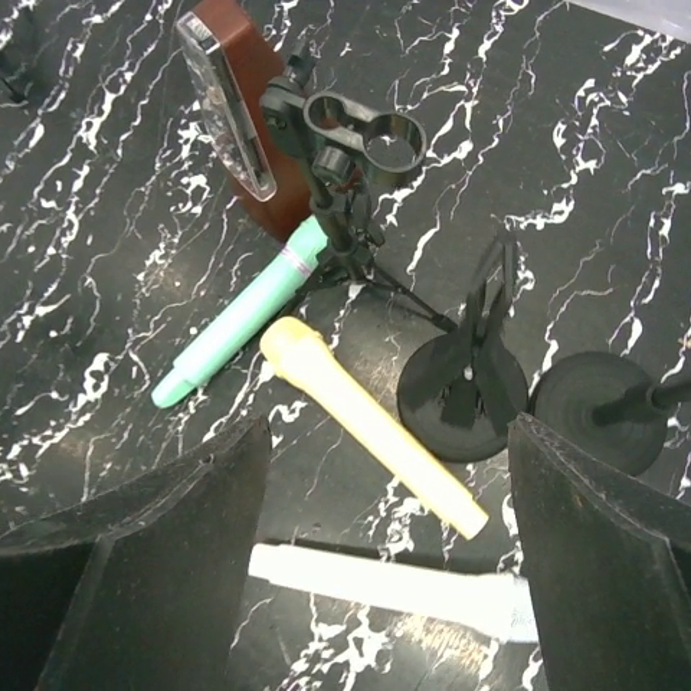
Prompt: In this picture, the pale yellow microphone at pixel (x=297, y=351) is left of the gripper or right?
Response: left

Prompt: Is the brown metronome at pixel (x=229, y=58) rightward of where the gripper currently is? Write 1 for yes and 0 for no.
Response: 0

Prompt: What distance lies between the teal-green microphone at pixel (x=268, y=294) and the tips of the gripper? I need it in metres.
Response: about 0.351 m

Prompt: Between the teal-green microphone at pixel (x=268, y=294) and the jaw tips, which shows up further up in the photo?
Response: the teal-green microphone at pixel (x=268, y=294)

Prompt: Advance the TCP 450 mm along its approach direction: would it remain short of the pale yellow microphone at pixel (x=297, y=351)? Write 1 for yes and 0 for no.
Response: 0

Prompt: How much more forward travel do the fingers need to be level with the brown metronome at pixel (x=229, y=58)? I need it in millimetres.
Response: about 278 mm

